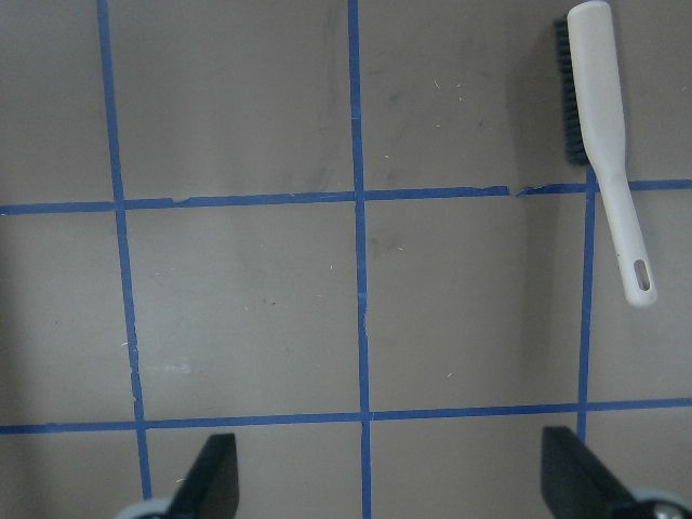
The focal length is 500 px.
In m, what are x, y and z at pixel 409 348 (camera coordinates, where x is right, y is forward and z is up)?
(0.066, 0.539, -0.094)

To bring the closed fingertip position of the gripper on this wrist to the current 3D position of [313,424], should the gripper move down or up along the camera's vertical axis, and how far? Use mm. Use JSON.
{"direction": "down", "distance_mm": 122}

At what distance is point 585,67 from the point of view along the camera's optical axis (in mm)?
447

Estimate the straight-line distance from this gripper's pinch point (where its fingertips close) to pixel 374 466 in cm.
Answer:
43.6

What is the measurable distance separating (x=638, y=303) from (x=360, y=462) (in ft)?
1.075

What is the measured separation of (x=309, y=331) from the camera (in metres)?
0.535

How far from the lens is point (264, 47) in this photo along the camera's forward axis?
489 mm

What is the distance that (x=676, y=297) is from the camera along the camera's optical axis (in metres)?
0.533

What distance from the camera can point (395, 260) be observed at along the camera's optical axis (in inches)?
20.62

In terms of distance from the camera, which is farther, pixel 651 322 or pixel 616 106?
pixel 651 322

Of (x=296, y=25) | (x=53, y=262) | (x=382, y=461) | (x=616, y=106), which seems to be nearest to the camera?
(x=616, y=106)

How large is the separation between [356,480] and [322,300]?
0.211m

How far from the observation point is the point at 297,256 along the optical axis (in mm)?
522

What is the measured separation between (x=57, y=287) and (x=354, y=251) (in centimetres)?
31.2

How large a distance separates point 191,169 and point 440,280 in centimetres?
28.0

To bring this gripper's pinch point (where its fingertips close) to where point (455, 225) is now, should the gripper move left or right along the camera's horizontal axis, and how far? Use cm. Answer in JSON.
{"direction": "right", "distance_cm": 10.0}

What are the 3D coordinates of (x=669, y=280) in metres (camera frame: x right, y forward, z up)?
(0.342, 0.530, -0.021)

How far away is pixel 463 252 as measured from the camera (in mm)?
523

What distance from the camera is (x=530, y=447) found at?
55.8 centimetres

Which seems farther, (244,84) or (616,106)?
(244,84)

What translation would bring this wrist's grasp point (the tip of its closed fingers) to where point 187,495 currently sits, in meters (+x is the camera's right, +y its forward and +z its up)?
(-0.048, -0.048, 0.005)

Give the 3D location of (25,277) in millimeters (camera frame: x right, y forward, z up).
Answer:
(-336, 522, -17)

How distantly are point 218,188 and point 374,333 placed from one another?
0.221m

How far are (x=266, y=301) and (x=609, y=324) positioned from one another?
0.367 meters

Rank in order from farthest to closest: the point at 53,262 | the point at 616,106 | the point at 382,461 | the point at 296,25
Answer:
the point at 382,461, the point at 53,262, the point at 296,25, the point at 616,106

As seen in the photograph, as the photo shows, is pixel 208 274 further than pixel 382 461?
No

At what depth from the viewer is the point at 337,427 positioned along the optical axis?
1.811ft
